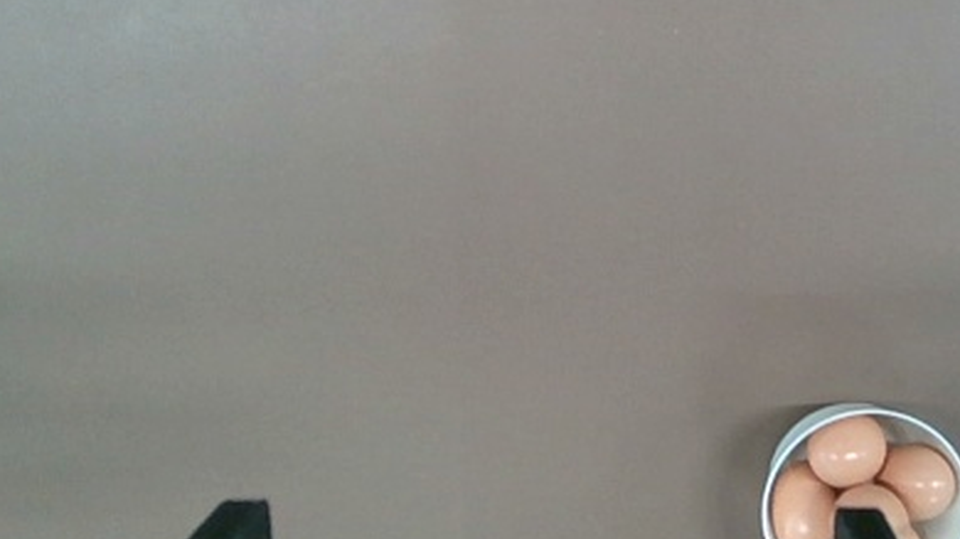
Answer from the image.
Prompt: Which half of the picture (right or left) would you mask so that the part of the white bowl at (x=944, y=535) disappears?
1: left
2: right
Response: 2: right

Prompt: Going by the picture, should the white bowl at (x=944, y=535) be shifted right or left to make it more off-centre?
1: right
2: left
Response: 1: right

